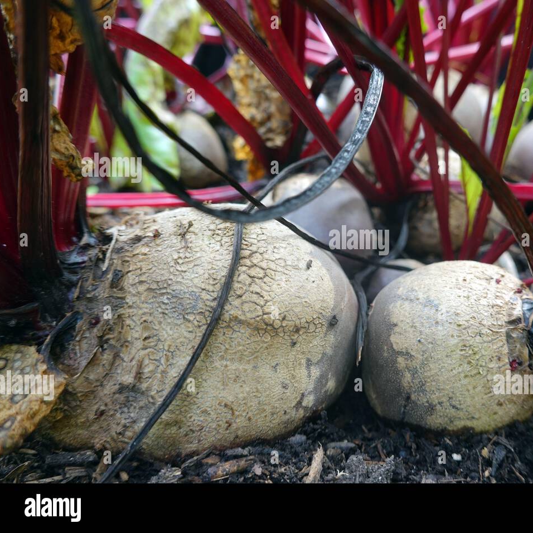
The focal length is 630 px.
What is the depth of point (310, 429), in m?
0.216
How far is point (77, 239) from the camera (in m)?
0.223
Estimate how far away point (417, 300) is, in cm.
22.1
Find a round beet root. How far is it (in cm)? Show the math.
Position in the image: (171, 317)
Opposite edges: (43, 421), (354, 295)
Apparent size = sqrt((354 - 43)^2 + (421 - 295)^2) = 336 px
Real size ≈ 11.0 cm
Distance from the camera = focal length * real size / apparent size = 630 * 11.0 / 336 = 20.6 cm
